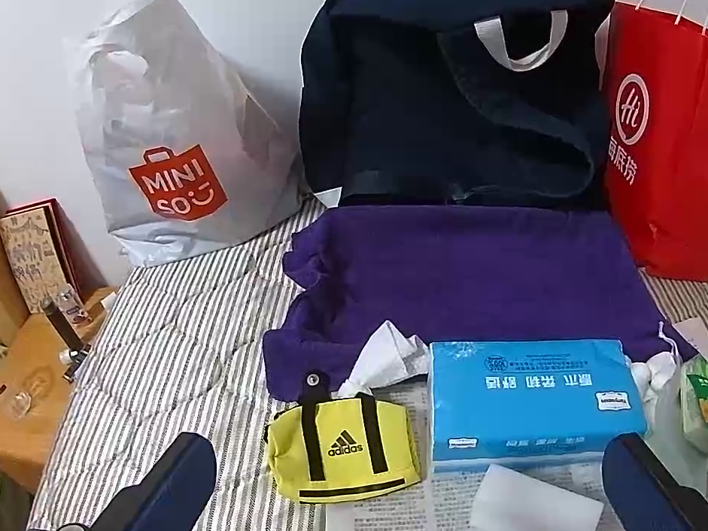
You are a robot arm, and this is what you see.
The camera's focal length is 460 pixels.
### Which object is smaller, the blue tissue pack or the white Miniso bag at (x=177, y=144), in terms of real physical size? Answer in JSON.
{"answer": "blue tissue pack"}

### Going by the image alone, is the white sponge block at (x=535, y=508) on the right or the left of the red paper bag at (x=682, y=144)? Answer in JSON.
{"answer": "left"}

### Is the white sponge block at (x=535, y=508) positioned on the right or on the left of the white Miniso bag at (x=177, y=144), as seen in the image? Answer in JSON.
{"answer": "right"}

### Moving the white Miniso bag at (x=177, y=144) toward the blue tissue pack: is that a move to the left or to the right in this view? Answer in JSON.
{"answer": "right"}

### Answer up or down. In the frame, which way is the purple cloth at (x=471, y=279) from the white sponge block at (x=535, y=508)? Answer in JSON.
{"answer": "up"}

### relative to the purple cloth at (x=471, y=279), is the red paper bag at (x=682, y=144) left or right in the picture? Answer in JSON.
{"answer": "right"}

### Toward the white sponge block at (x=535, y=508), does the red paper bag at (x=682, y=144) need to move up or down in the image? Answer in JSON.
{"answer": "down"}

